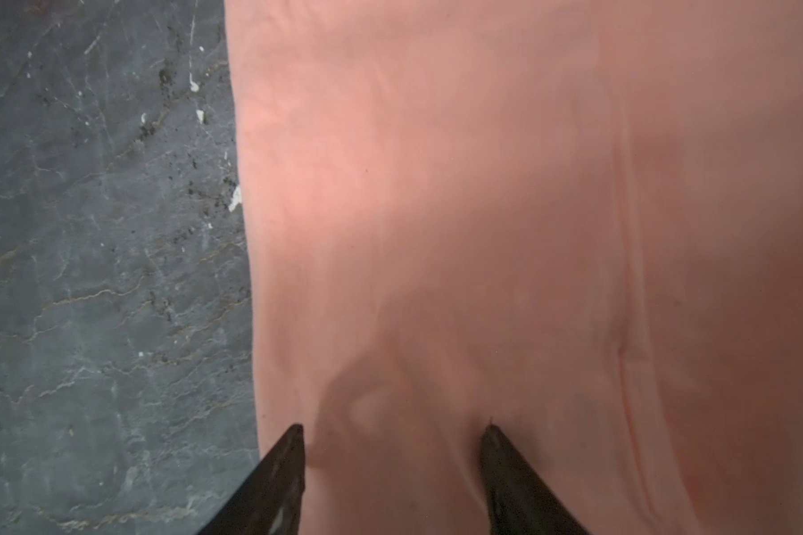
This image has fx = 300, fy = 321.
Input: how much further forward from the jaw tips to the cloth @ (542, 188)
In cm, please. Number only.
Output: 3.2
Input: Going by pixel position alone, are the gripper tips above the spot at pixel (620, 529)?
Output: yes
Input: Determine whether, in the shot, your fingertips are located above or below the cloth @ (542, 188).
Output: below
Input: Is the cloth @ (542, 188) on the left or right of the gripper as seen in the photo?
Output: right
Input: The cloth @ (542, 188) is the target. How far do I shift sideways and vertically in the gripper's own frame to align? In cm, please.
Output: right 4.8, up 6.6
